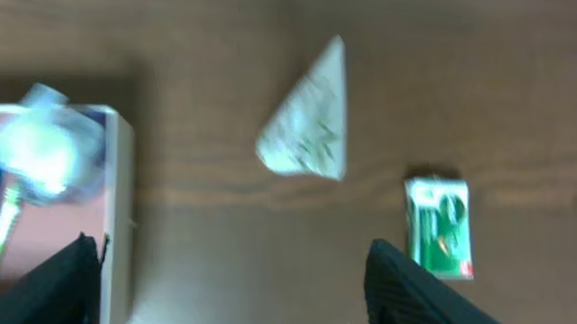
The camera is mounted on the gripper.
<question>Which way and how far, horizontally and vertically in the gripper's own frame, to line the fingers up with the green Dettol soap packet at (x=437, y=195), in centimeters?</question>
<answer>19.5 centimeters right; 15.9 centimeters down</answer>
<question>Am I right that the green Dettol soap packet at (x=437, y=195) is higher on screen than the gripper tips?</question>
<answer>yes</answer>
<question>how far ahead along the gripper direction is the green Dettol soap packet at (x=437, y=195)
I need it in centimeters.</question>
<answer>25.8 centimeters</answer>
